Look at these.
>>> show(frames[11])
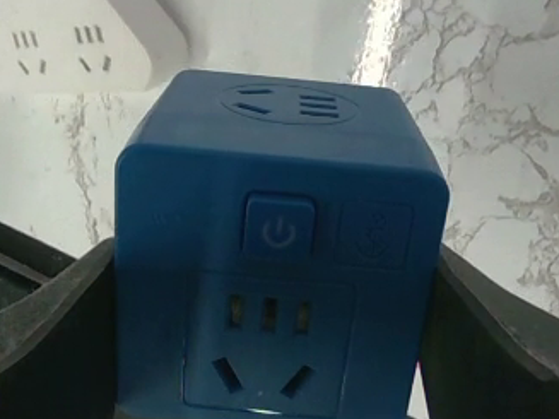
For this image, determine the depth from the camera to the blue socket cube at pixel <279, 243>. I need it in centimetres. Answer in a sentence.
Measured from the camera, the blue socket cube at pixel <279, 243> is 12 centimetres away.
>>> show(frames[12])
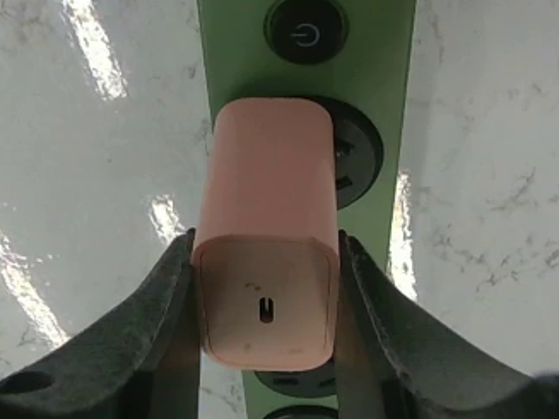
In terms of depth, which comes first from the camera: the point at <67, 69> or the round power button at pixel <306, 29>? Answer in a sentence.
Comparing how far the point at <67, 69> and the round power button at pixel <306, 29> are from the camera, the nearer is the round power button at pixel <306, 29>.
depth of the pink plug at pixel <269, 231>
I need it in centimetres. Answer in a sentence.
The distance between the lens and the pink plug at pixel <269, 231> is 12 centimetres.
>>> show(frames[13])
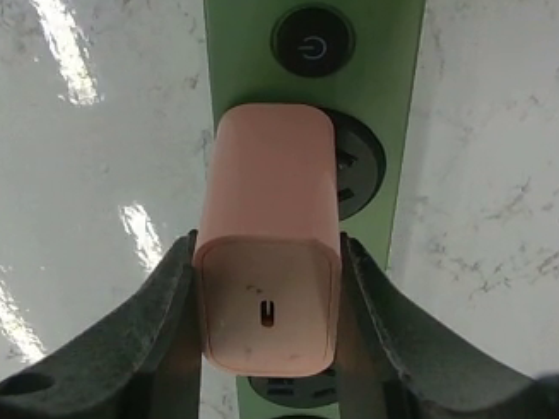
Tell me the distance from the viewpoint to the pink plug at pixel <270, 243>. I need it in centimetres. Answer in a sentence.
Along the camera's viewing axis, the pink plug at pixel <270, 243> is 12 centimetres out.
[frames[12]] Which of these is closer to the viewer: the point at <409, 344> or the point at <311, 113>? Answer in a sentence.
From the camera's viewpoint, the closer of the point at <409, 344> and the point at <311, 113> is the point at <409, 344>.
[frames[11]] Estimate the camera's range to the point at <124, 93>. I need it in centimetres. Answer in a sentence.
From the lens, the point at <124, 93> is about 35 centimetres away.
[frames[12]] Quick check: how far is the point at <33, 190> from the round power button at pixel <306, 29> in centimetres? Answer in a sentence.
The actual distance between the point at <33, 190> and the round power button at pixel <306, 29> is close to 12 centimetres.
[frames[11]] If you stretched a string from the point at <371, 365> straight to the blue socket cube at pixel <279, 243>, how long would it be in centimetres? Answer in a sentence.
The actual distance between the point at <371, 365> and the blue socket cube at pixel <279, 243> is close to 3 centimetres.
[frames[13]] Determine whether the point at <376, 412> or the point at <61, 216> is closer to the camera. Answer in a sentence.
The nearer to the camera, of the point at <376, 412> and the point at <61, 216>, is the point at <376, 412>.
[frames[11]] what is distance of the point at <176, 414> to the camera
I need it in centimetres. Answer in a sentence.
The z-distance from the camera to the point at <176, 414> is 13 centimetres.
